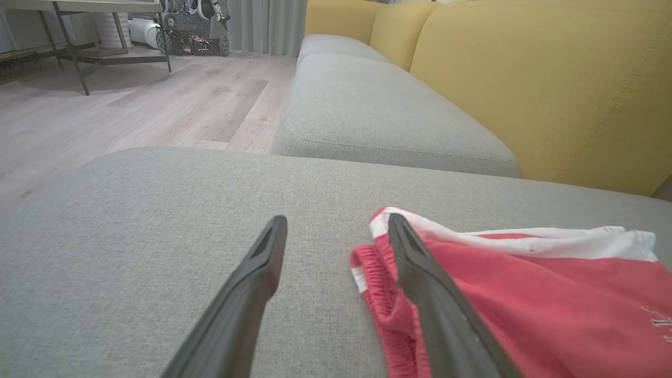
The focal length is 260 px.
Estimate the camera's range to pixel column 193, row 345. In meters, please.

About 0.056 metres.

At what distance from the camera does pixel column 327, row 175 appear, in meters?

Looks like 0.328 metres.

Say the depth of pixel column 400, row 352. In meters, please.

It's about 0.150 metres away.

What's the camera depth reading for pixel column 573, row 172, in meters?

About 0.527 metres.

